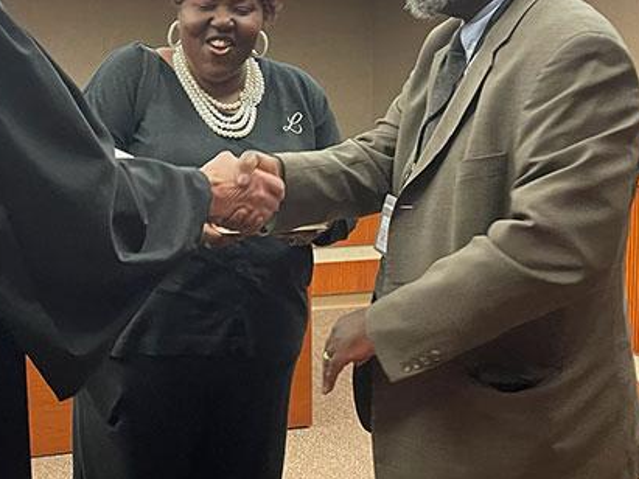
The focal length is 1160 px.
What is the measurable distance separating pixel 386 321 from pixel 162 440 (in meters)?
0.75

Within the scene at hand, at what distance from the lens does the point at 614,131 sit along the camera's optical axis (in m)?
1.60

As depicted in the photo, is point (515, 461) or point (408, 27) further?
point (408, 27)

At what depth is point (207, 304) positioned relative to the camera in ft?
7.11

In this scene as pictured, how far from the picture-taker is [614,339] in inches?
67.3

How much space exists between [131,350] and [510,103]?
2.88ft

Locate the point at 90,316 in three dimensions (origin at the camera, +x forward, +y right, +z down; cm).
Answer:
(145, -29, 10)

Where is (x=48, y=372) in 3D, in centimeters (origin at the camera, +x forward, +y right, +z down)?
(143, -34, 17)

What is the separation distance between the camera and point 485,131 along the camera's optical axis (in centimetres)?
165

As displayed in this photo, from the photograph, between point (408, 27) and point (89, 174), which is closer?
point (89, 174)

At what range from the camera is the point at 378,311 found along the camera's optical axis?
5.22 feet

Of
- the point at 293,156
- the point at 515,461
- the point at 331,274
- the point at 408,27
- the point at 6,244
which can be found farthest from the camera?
the point at 408,27

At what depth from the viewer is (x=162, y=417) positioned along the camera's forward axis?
2.16 m

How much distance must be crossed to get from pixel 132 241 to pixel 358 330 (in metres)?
0.34

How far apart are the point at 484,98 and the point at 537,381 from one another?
40cm

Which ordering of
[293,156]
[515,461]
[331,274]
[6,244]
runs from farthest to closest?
[331,274] > [293,156] > [515,461] > [6,244]

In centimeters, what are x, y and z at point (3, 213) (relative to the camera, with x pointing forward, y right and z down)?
(135, -38, -3)

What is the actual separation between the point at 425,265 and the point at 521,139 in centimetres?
23

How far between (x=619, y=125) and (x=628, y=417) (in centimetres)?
42

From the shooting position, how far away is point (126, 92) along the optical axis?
90.5 inches

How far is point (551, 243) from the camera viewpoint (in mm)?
1545

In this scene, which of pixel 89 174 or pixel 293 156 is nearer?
pixel 89 174

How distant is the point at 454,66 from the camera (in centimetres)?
182
